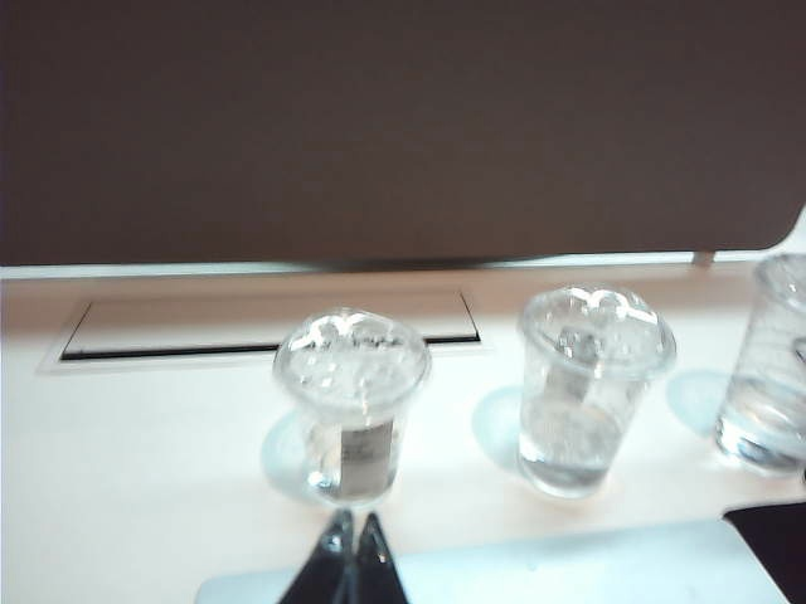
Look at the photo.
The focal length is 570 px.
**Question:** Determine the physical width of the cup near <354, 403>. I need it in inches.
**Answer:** approximately 3.0 in

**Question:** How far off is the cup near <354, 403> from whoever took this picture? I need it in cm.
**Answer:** approximately 32.4 cm

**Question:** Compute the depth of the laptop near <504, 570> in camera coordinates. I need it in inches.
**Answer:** approximately 13.1 in

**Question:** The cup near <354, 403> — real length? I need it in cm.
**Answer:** approximately 13.2 cm

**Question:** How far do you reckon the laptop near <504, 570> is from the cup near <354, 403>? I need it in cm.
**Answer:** approximately 13.1 cm

